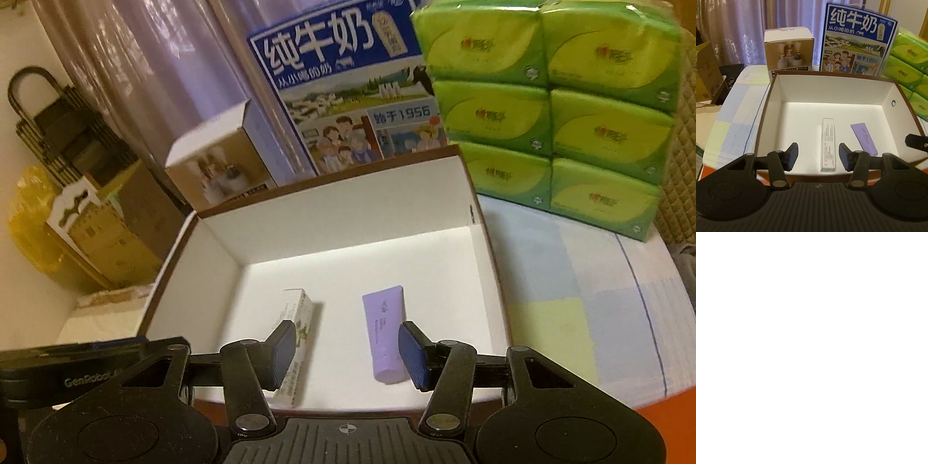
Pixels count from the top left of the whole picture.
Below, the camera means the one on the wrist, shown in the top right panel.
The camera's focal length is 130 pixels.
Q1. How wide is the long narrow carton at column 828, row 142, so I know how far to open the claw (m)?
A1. 0.030 m

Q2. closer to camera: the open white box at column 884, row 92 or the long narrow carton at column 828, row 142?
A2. the long narrow carton

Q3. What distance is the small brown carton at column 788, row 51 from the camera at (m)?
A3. 0.319 m

